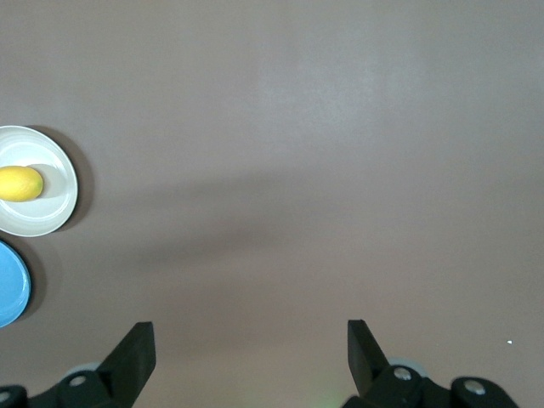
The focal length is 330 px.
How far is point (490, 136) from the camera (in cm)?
56.6
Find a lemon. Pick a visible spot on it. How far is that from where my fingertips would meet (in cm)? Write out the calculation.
Where the fingertips would meet: at (252, 325), depth ≈ 16.4 cm
Lemon: at (21, 183), depth ≈ 55.5 cm
Ahead = object depth - fingertip depth = 55.5 - 16.4 = 39.1 cm
Right of the fingertips ≈ -41.9 cm
Down from the fingertips ≈ -9.8 cm
Total distance = √(ahead² + right² + down²) = √(39.1² + (-41.9)² + (-9.8)²) = 58.1 cm
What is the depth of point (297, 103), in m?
0.563
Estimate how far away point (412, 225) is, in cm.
60.1
